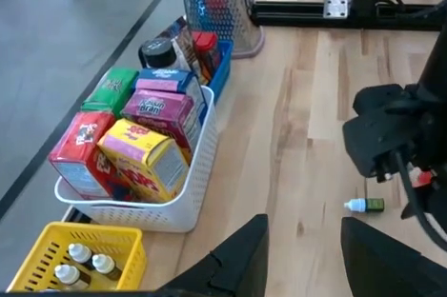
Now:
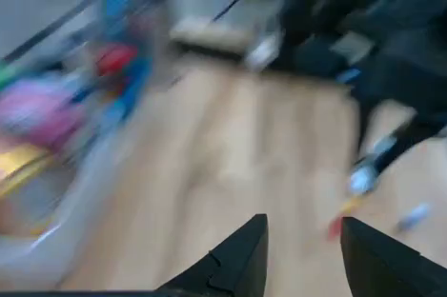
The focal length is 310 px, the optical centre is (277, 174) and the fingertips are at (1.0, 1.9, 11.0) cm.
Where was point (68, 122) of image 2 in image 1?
[179, 107]
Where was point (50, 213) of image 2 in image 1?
[177, 180]
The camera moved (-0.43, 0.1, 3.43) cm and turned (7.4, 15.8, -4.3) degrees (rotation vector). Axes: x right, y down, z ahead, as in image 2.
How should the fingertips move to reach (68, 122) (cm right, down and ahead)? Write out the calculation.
In image 1: (179, 107)
Lens distortion: small, but the shift is too small to rely on once the turn is undone
Estimated depth: about 27.7 cm
Right of the camera: about -18.9 cm
Down from the camera: about -4.7 cm
Offset = (right, down, depth) - fingertips = (-18.9, -4.7, 27.7) - (1.0, 1.9, 11.0) = (-19.9, -6.6, 16.7) cm
Between the fingers? no
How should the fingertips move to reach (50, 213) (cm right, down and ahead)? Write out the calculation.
In image 1: (177, 180)
Lens distortion: small, but the shift is too small to rely on once the turn is undone
Estimated depth: about 26.8 cm
Right of the camera: about -19.9 cm
Down from the camera: about 3.5 cm
Offset = (right, down, depth) - fingertips = (-19.9, 3.5, 26.8) - (1.0, 1.9, 11.0) = (-20.9, 1.6, 15.8) cm
Between the fingers? no
